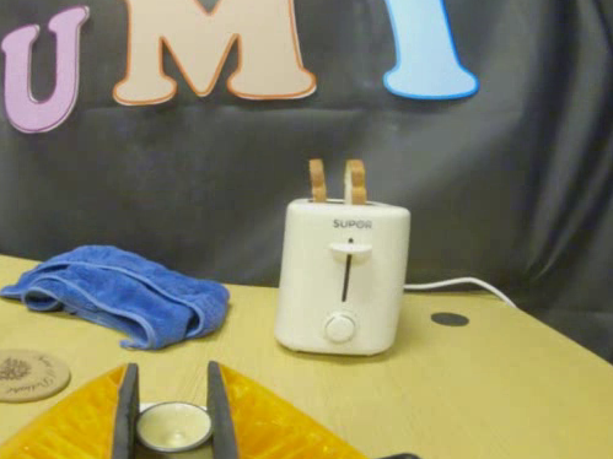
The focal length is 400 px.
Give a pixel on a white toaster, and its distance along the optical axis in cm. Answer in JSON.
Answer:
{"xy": [342, 274], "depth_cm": 39.6}

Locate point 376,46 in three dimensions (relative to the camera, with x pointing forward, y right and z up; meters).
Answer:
(0.652, 0.154, 0.371)

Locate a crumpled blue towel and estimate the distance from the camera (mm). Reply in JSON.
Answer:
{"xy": [121, 295], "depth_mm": 408}

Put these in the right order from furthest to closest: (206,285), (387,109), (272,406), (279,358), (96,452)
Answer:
(387,109)
(206,285)
(279,358)
(272,406)
(96,452)

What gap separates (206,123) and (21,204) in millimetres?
460

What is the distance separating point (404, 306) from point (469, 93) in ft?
1.37

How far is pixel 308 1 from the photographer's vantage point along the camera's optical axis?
25.26 inches

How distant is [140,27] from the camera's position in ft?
2.08

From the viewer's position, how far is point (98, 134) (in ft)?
2.20

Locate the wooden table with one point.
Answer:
(495, 421)

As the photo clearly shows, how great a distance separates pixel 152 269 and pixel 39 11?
75.2cm

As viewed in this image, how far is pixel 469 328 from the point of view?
0.51 metres

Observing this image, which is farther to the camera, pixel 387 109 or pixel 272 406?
pixel 387 109

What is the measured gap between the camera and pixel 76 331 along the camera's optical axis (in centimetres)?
37.6

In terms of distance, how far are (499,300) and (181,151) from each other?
660 mm

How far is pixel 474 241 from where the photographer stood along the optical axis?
0.64 m

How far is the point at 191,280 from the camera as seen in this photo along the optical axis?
1.717ft

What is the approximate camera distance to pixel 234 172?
68.6cm

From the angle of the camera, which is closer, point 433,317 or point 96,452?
point 96,452

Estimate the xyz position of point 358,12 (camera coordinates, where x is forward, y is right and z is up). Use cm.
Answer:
(64.8, 13.3, 45.4)
